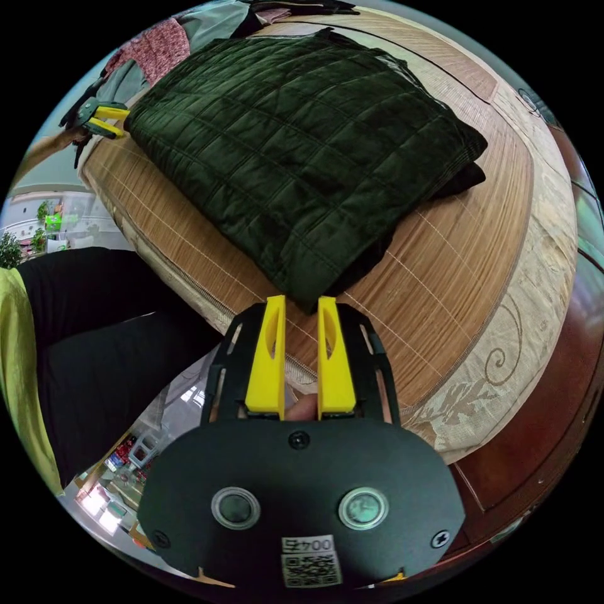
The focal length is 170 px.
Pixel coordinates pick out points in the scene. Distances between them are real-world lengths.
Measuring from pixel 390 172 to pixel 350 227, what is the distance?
0.215 feet

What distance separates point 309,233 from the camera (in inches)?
5.36

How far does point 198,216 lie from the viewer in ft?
0.56

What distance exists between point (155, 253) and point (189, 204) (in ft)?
0.28

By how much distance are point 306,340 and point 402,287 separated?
0.12m

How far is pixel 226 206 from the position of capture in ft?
0.46

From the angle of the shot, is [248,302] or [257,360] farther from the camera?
[248,302]

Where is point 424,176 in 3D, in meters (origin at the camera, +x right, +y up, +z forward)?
(0.108, 0.113, 0.106)

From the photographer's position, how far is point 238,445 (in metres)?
0.04

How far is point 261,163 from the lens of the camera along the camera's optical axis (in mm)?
129

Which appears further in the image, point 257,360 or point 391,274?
point 391,274

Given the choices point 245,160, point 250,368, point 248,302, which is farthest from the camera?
point 248,302

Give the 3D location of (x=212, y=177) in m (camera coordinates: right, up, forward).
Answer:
(-0.088, 0.124, 0.131)

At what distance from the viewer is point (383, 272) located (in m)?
0.17

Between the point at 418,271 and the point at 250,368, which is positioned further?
the point at 418,271

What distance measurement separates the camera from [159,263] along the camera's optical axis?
0.19m

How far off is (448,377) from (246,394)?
254 millimetres

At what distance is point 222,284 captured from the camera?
0.608 feet

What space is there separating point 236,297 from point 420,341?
21.8 cm

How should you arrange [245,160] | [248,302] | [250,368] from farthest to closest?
[248,302] > [245,160] > [250,368]

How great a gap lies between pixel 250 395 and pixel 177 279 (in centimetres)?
20.0

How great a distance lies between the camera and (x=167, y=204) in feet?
0.55

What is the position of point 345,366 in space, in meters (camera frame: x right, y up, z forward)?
(0.019, -0.027, 0.072)
